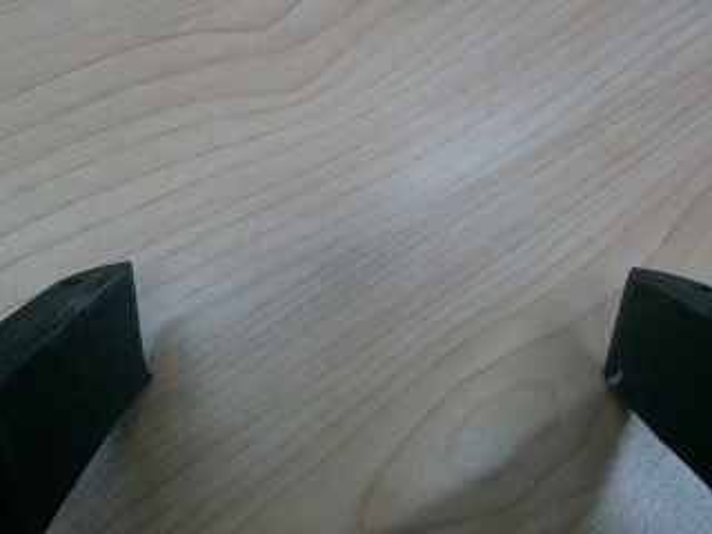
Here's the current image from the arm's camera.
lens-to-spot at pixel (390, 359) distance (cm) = 9.8
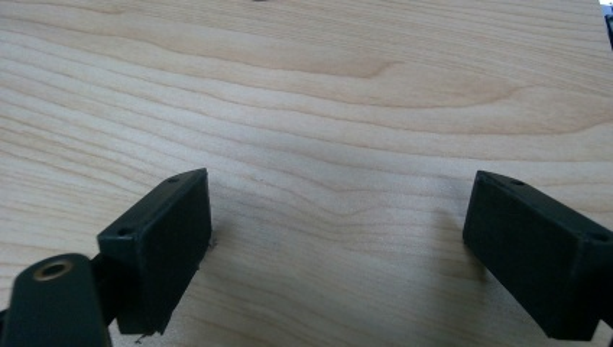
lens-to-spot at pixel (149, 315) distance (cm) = 6.1
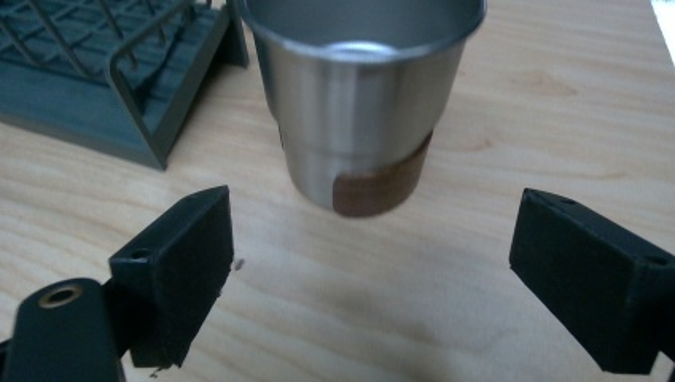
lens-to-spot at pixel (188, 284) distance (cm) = 6.9
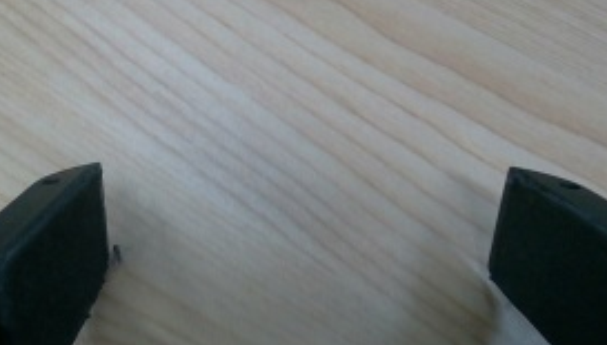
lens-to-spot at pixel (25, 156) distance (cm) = 10.6
